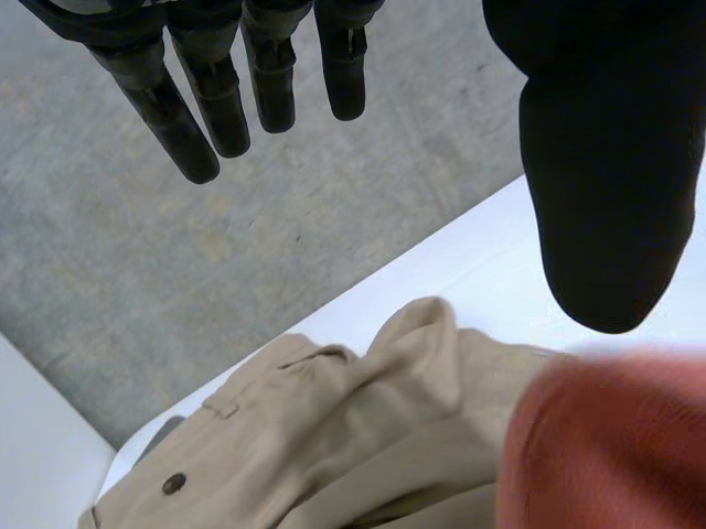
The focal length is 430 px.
<question>Find the depth of point column 339, row 144.
[a] 57.5 cm [b] 148.8 cm [c] 239.2 cm [d] 92.5 cm</question>
<answer>[a]</answer>
<question>Report the depth value at point column 545, row 313.
[a] 36.4 cm [b] 79.0 cm</question>
<answer>[a]</answer>
<question>How far does point column 382, row 246 lie from the point of view of this shot?
[a] 30.2 cm [b] 62.5 cm</question>
<answer>[b]</answer>
<question>Point column 252, row 244 — depth?
[a] 11.4 cm [b] 33.4 cm [c] 19.5 cm [d] 57.0 cm</question>
<answer>[d]</answer>
<question>Quick one: depth of point column 434, row 379?
[a] 27.0 cm [b] 89.7 cm [c] 49.2 cm [d] 14.8 cm</question>
<answer>[a]</answer>
